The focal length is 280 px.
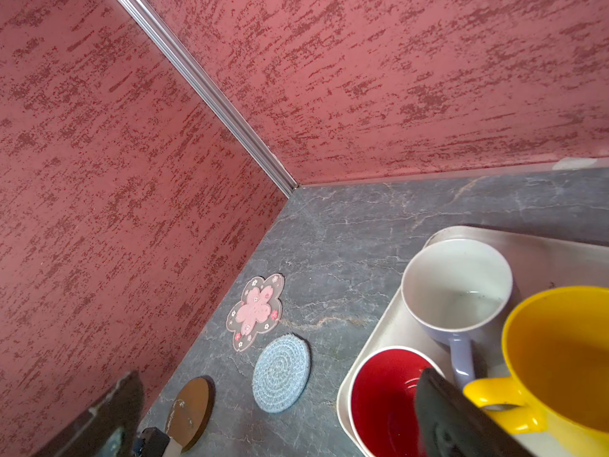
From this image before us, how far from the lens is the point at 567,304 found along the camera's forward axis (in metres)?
0.205

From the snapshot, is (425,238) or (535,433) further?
(425,238)

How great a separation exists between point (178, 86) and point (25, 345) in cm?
57.8

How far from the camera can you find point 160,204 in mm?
606

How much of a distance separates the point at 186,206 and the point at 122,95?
0.825ft

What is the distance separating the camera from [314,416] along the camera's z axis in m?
0.353

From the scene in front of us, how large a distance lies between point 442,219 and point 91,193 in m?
0.634

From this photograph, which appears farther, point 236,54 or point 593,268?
point 236,54

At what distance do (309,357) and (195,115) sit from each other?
0.556 m

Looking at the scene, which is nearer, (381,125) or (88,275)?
(381,125)

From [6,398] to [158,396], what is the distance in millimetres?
261

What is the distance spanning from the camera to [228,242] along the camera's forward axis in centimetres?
71.8

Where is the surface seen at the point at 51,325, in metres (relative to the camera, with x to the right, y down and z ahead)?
(-0.490, 0.176, 0.492)

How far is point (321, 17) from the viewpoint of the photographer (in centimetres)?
38.9

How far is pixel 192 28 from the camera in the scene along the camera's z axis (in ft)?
1.749

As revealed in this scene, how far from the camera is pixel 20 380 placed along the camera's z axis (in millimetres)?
467

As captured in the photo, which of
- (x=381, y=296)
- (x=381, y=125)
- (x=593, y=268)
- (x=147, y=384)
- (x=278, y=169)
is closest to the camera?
(x=593, y=268)

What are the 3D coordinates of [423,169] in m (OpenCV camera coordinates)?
(0.207, -0.098, 0.523)

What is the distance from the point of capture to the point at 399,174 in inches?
22.23

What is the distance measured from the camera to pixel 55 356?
498 mm

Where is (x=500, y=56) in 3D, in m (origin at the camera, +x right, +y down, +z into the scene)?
(0.211, -0.176, 0.329)

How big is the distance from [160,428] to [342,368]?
394 mm

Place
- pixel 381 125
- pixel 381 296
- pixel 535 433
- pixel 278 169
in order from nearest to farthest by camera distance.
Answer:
pixel 535 433
pixel 381 296
pixel 381 125
pixel 278 169
